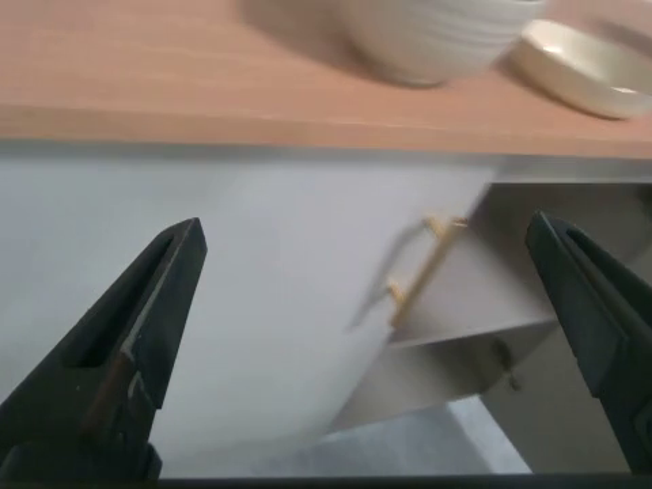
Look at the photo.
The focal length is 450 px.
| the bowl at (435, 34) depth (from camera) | 23.6 centimeters |
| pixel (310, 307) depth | 40.1 centimeters |
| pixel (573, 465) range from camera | 72.1 centimeters |
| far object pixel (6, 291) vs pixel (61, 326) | pixel (61, 326) |
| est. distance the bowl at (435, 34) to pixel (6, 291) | 29.2 centimeters |
